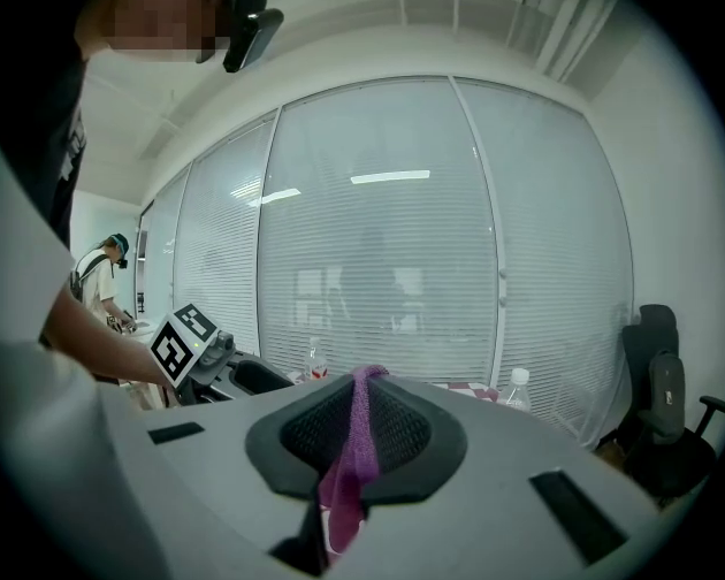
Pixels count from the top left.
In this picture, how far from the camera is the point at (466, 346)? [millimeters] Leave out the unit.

611

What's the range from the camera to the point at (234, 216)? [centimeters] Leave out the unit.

86.1

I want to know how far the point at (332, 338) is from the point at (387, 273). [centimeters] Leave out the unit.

36.7

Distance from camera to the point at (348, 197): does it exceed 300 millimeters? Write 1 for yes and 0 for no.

1

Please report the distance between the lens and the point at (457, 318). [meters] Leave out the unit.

0.622

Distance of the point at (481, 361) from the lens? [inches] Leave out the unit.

23.4

